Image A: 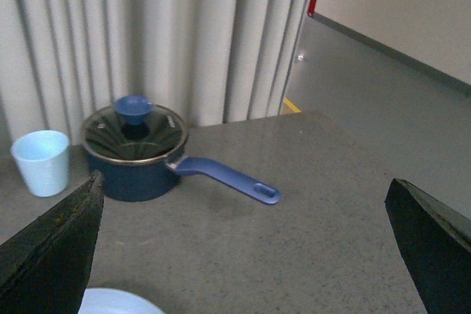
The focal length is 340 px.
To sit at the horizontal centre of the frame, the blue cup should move right.
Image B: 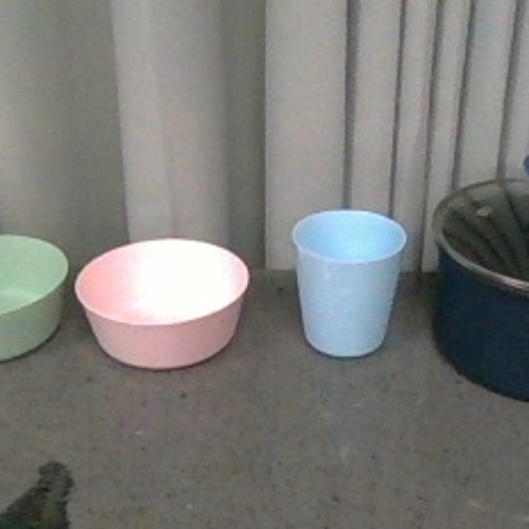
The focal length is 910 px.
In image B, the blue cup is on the right.
